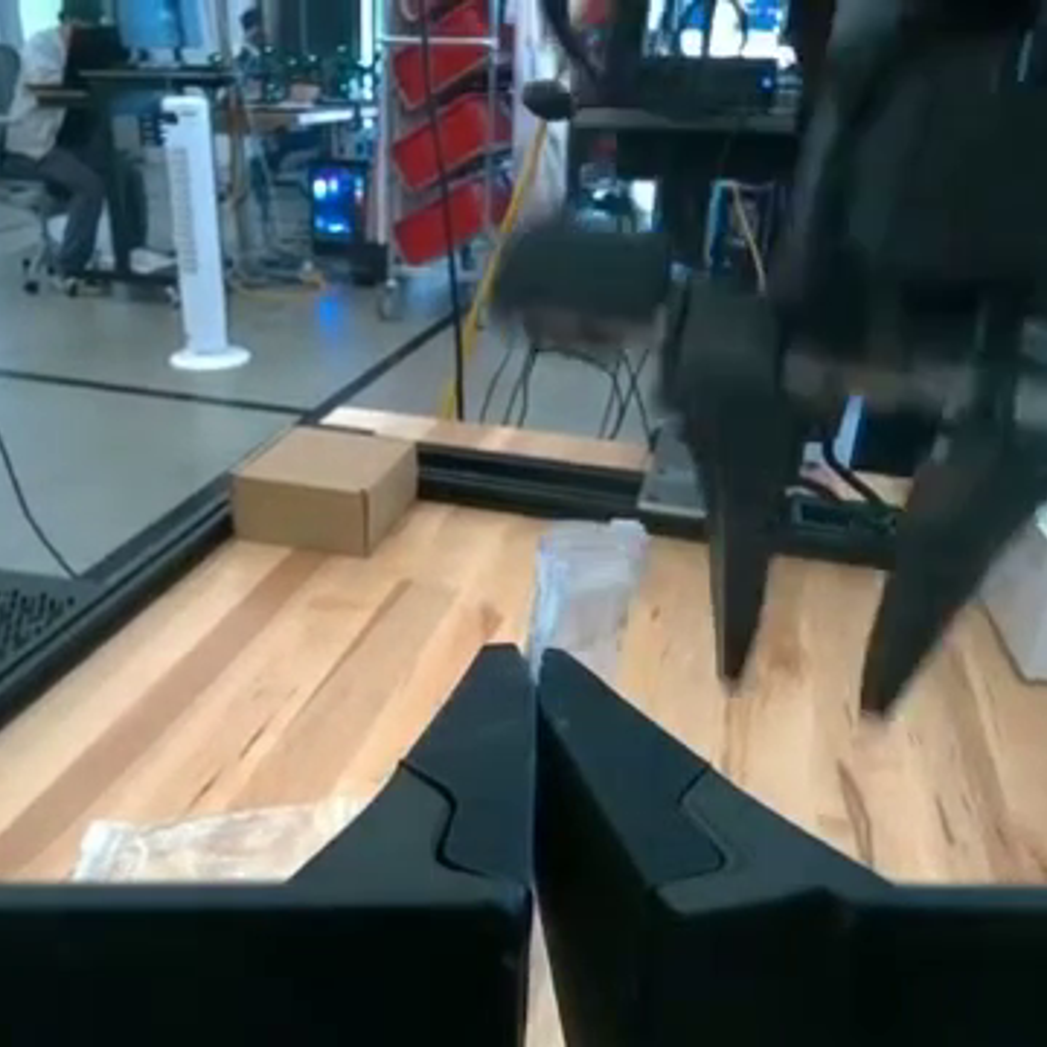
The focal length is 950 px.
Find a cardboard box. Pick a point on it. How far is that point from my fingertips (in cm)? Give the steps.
Where the fingertips would meet: at (525, 697), depth ≈ 11.0 cm
Cardboard box: at (324, 492), depth ≈ 65.7 cm
Forward = object depth - fingertip depth = 65.7 - 11.0 = 54.7 cm
Right of the fingertips ≈ -8.9 cm
Down from the fingertips ≈ -4.6 cm
Total distance = √(forward² + right² + down²) = √(54.7² + (-8.9)² + (-4.6)²) = 55.6 cm
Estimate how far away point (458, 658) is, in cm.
55.9
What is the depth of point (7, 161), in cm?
428.3
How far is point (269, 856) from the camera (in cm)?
41.4
